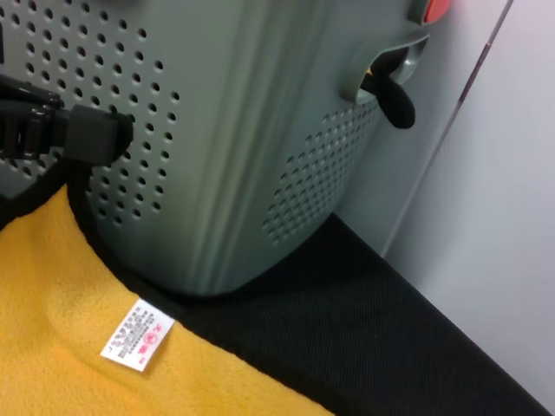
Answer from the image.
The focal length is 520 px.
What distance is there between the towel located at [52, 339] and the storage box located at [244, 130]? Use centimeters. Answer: It comes to 13.0cm.
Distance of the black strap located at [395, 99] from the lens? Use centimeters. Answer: Maybe 28.9cm.
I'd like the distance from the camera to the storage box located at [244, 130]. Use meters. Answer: About 0.234m from the camera.
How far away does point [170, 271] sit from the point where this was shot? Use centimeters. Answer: Somewhere near 29.1cm.
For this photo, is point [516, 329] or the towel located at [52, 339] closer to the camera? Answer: The towel located at [52, 339] is closest.
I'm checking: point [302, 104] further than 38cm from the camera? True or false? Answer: False.
